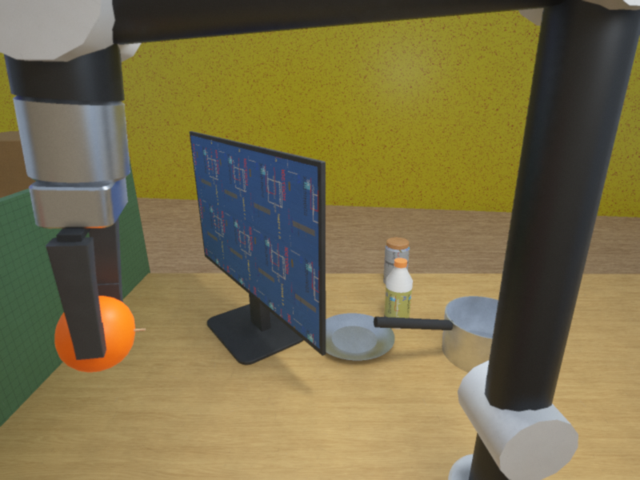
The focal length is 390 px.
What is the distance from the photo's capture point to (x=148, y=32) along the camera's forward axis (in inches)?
10.97

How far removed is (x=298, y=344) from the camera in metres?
0.908

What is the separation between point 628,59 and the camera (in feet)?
1.031

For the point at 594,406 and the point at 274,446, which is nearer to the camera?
the point at 274,446

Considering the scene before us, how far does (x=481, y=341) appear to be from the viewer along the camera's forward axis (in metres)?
0.774

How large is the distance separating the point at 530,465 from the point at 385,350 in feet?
1.383

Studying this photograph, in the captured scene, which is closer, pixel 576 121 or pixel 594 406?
pixel 576 121

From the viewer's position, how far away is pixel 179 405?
73.7 cm

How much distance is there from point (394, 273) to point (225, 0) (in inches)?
29.35

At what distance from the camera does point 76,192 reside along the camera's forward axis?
0.951ft

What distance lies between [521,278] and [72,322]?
0.411 metres

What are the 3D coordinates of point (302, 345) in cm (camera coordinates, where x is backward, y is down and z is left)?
(-90.5, 24.2, 4.1)

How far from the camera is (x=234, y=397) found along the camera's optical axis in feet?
2.478

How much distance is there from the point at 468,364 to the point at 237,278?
0.554 m

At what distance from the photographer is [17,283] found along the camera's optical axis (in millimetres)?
730

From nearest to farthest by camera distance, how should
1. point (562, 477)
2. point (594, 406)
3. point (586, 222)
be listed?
1. point (586, 222)
2. point (562, 477)
3. point (594, 406)

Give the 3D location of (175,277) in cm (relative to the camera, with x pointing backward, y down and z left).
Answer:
(-123.5, 11.7, 45.3)

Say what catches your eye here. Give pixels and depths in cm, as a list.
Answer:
- plate (356,337): 92.6 cm
- monitor (264,243): 79.8 cm
- bottle (398,291): 92.5 cm
